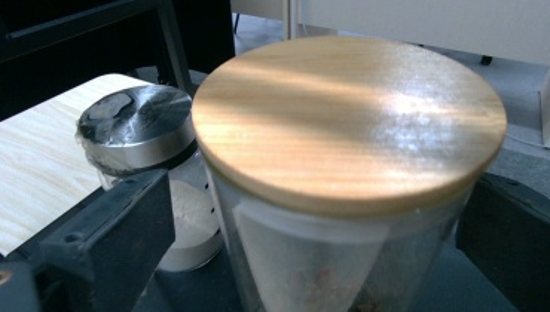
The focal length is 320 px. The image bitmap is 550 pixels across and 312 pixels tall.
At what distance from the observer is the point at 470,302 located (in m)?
0.188

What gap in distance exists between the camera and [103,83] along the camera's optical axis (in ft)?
1.454

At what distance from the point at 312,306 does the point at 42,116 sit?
1.400ft

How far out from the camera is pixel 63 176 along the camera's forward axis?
0.303m

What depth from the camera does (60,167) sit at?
313mm

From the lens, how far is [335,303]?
0.077 metres

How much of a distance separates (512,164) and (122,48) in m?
1.522

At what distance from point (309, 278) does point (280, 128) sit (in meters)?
0.029

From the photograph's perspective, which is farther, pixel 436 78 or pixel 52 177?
pixel 52 177

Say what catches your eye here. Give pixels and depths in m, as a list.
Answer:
- wooden lid (350, 116): 0.065 m

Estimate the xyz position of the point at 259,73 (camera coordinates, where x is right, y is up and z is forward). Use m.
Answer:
(-0.004, 0.021, 0.082)

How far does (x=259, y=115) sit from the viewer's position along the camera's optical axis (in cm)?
6.8

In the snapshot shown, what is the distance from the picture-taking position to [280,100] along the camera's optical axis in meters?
0.072

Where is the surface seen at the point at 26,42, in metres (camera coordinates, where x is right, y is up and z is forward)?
(-0.144, 0.066, 0.192)

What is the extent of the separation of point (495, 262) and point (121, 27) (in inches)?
50.90

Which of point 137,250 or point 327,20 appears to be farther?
point 327,20

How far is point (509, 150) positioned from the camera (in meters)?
1.283

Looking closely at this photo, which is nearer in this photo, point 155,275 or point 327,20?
point 155,275
